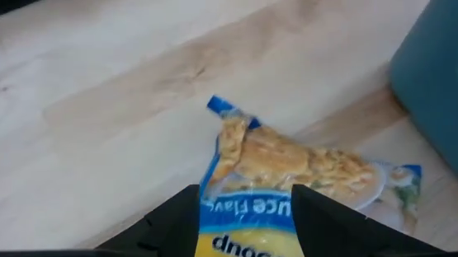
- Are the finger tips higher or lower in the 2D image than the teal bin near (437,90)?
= Lower.
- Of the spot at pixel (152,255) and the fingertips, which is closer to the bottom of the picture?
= The spot at pixel (152,255).
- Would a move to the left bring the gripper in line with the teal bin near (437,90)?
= No.
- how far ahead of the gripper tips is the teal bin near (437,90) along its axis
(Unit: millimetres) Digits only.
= 58
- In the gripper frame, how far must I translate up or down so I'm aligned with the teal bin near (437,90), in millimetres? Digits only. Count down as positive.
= -37
